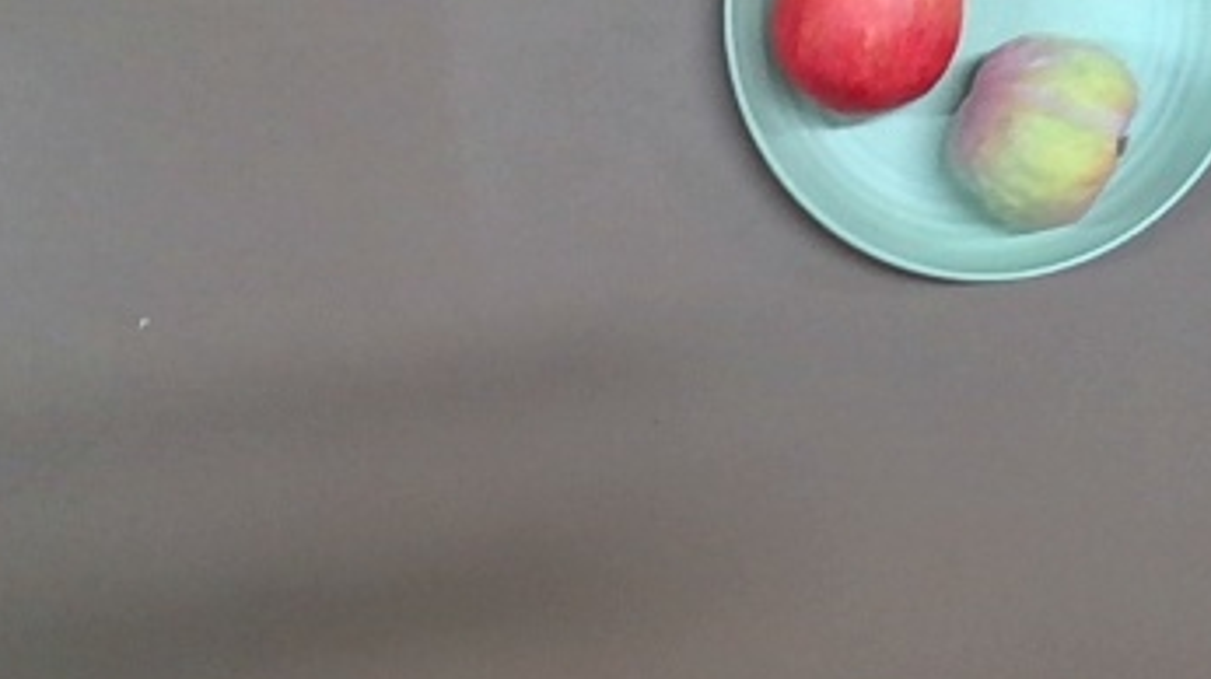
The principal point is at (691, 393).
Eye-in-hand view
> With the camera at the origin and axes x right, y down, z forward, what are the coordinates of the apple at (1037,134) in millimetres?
[135, -101, 529]
